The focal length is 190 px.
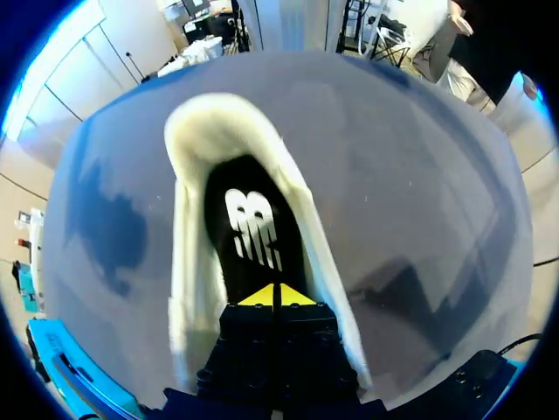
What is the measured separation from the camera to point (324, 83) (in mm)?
213

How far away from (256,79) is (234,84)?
3.4cm

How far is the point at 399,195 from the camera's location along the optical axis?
0.542ft

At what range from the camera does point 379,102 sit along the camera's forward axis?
0.20m

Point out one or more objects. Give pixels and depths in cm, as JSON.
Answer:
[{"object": "black insole", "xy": [250, 228], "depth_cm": 11.6}]

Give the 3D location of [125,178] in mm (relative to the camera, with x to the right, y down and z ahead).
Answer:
(-226, -53, 201)

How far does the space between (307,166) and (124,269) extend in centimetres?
25.6

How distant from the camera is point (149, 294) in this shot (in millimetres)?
158

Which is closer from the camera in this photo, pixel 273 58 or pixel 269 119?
pixel 269 119

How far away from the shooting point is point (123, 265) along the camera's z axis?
16.9cm

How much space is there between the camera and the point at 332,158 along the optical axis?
0.593ft

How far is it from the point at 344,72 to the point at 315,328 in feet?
1.09

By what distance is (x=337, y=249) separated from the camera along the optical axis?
158mm

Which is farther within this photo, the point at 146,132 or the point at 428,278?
the point at 146,132

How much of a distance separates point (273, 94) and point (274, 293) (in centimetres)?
23.7

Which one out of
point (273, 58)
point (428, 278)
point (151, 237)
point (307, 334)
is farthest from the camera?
point (273, 58)

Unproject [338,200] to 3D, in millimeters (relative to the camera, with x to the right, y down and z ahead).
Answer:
(57, -13, 169)

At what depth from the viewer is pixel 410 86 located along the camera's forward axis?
0.697 feet
